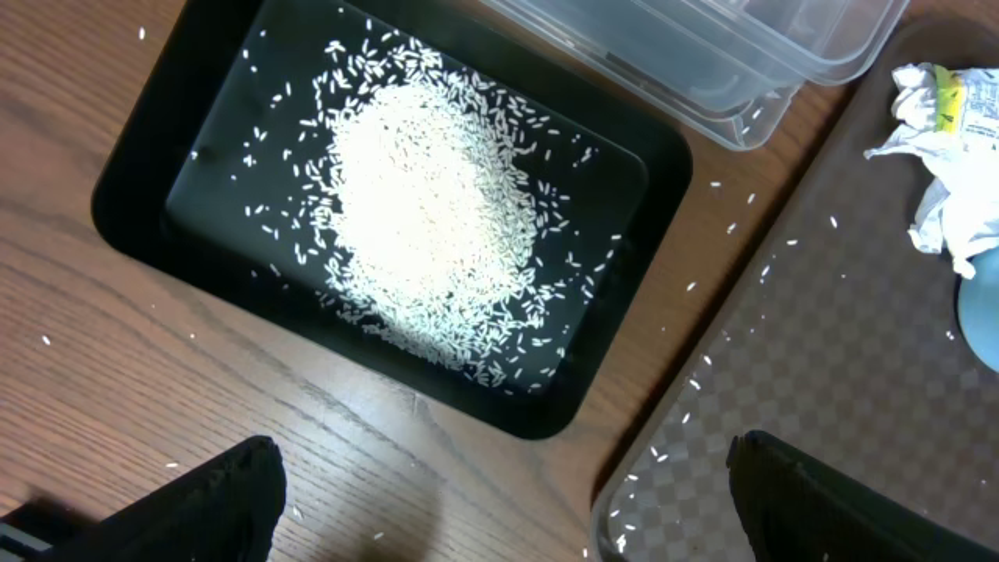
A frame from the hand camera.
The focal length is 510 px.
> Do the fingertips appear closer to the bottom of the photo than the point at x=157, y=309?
yes
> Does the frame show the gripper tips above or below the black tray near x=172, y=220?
below
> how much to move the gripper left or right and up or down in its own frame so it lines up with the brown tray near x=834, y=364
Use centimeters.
right: 21.2 / down: 11.6
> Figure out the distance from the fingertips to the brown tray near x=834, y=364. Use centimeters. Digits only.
31.0
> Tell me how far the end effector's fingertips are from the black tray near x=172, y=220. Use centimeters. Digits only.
27.9
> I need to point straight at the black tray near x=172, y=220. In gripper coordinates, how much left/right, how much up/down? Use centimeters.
left: 18.9 / down: 2.3
